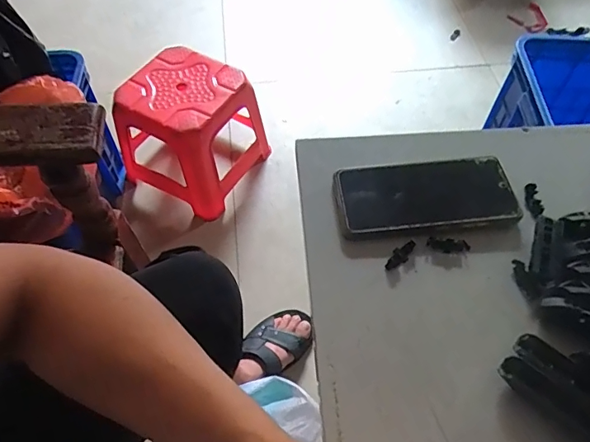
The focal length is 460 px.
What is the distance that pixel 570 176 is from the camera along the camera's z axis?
450 mm

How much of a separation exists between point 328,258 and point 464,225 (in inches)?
5.00

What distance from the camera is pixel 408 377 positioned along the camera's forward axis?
1.169 feet

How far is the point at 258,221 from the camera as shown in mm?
1068

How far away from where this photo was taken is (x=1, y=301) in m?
0.322

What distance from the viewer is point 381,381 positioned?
1.163 ft

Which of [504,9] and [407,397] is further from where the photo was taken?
[504,9]

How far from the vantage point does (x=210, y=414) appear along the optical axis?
285 millimetres

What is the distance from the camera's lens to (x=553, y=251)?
1.290ft

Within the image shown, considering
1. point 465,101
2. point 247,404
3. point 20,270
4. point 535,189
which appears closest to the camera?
point 247,404

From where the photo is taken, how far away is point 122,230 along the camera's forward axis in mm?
750

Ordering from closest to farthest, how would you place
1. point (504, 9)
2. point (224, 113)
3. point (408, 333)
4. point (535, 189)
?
point (408, 333) → point (535, 189) → point (224, 113) → point (504, 9)

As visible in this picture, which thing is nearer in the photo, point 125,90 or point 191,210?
point 125,90

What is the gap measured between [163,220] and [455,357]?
84.4 centimetres

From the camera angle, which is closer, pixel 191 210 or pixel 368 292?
pixel 368 292

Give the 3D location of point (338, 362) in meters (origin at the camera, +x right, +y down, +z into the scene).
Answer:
(0.034, 0.110, 0.359)

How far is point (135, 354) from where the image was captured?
310mm

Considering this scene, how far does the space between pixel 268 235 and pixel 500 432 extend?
0.740 meters

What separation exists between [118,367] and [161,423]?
0.155 feet

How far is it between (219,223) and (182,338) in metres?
0.746

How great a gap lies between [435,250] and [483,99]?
1081 millimetres

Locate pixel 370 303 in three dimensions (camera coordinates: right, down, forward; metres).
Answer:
(0.064, 0.069, 0.386)

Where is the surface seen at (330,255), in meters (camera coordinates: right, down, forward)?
(0.031, 0.030, 0.406)
